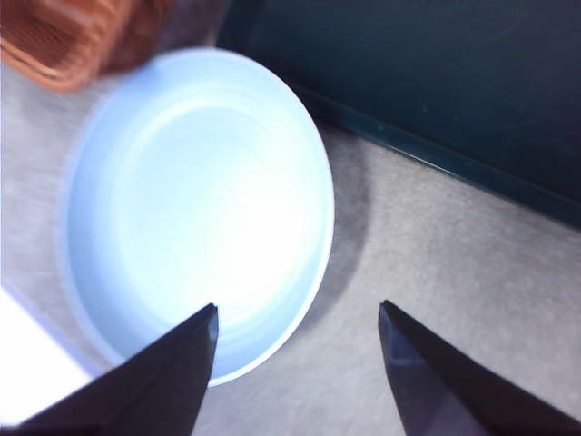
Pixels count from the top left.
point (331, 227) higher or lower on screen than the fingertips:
higher
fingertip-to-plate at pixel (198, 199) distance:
167 mm
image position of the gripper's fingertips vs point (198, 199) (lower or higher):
lower
